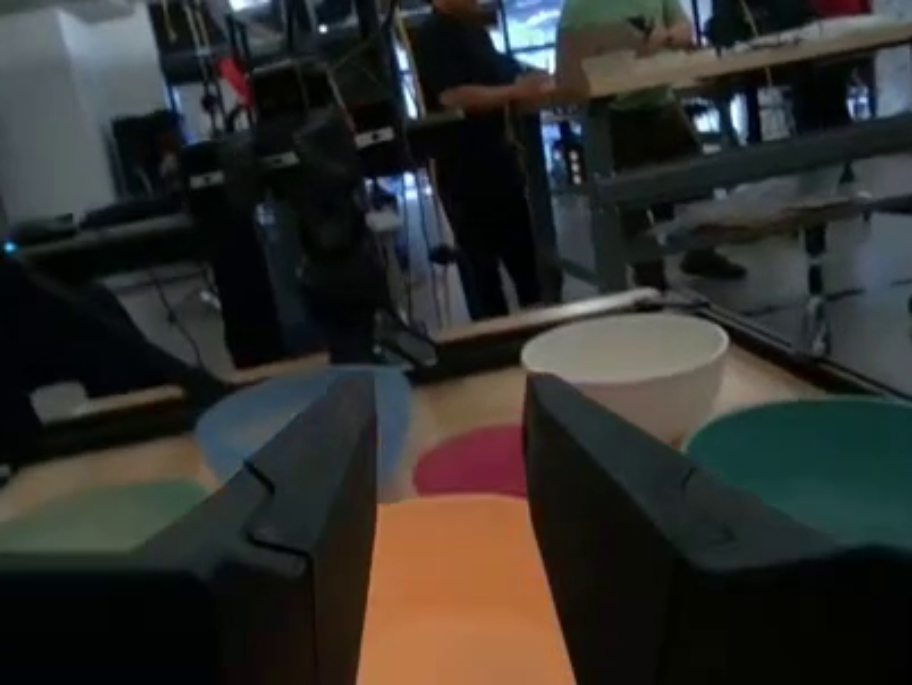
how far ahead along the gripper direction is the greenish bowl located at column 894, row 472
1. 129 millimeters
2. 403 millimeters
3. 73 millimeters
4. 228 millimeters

4

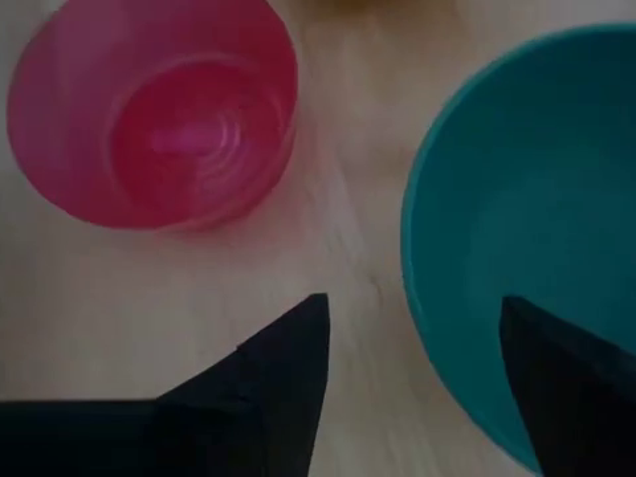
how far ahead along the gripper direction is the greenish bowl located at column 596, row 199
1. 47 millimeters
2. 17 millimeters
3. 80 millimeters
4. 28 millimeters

3

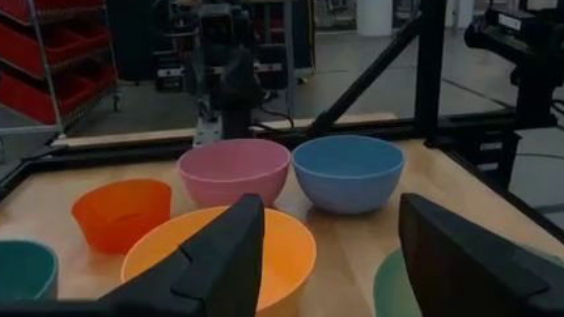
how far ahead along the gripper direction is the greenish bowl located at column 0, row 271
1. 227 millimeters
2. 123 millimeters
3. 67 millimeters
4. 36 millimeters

1

